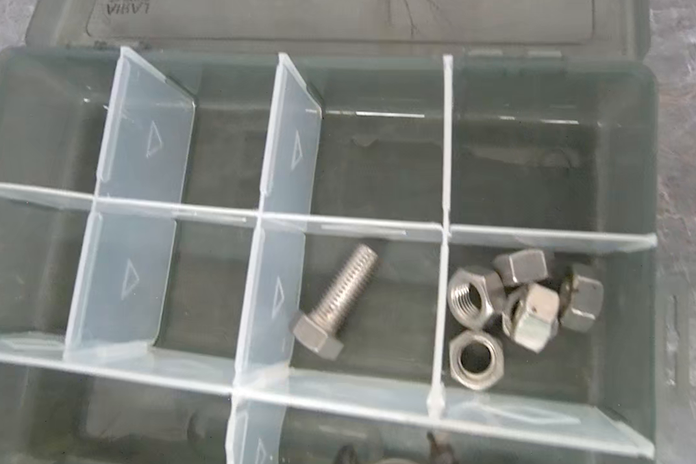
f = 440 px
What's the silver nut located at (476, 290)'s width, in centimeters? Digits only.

2.4

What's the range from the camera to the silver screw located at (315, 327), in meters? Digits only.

0.195

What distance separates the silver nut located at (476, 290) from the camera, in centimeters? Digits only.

19.9

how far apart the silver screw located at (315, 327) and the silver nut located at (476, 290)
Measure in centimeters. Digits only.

7.3

